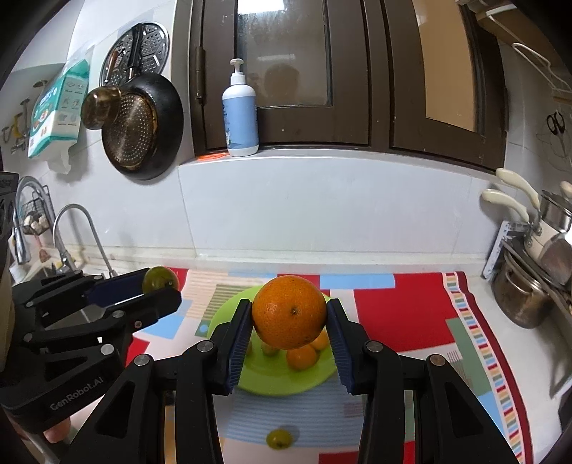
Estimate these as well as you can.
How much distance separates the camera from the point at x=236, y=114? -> 31.5 cm
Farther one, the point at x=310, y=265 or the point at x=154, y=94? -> the point at x=310, y=265
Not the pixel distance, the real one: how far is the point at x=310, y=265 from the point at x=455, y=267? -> 34.6 cm
